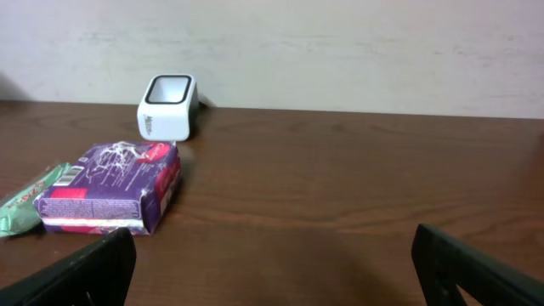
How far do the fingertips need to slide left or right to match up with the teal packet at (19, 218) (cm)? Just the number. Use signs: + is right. -25.8
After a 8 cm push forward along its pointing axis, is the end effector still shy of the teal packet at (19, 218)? Yes
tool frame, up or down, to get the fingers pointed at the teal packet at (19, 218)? down
